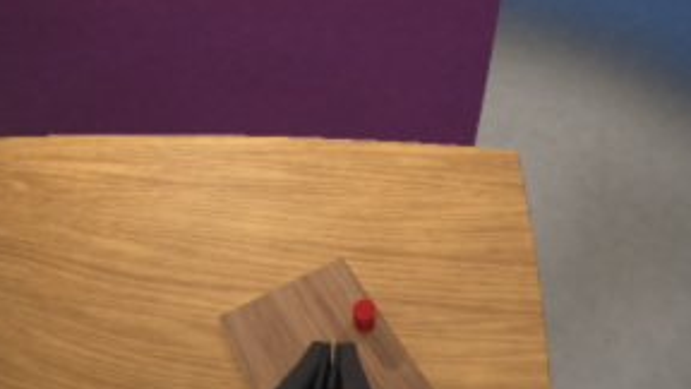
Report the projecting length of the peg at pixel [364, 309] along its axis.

0.021 metres

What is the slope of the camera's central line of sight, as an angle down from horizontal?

49°

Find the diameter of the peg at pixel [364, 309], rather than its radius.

0.016 metres

